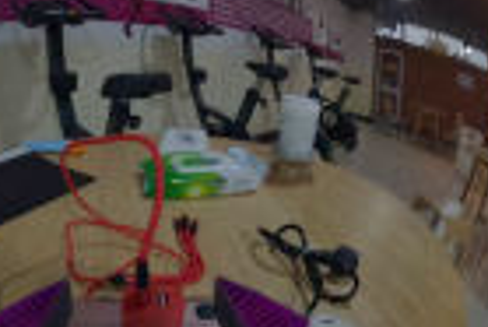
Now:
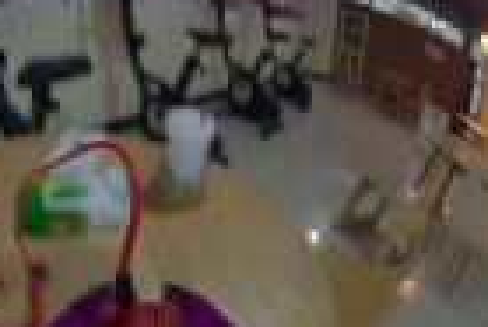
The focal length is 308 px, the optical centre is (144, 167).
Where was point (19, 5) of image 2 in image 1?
[84, 35]
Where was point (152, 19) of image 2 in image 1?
[207, 58]
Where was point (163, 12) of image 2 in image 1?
[216, 52]
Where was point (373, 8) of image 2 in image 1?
[407, 43]
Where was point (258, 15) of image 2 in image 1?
[303, 56]
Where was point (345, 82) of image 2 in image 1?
[385, 121]
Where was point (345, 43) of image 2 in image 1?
[383, 82]
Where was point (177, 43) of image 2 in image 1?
[231, 82]
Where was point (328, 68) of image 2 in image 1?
[368, 110]
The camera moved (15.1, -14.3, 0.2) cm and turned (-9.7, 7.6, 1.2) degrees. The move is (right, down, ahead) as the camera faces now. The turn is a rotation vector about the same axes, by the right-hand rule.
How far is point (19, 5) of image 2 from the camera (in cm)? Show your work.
Same point in image 1: (84, 35)
Lens distortion: too large to triangulate
Depth ≈ 171.6 cm
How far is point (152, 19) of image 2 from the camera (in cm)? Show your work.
Same point in image 1: (207, 58)
Lens distortion: too large to triangulate
Depth ≈ 258.7 cm
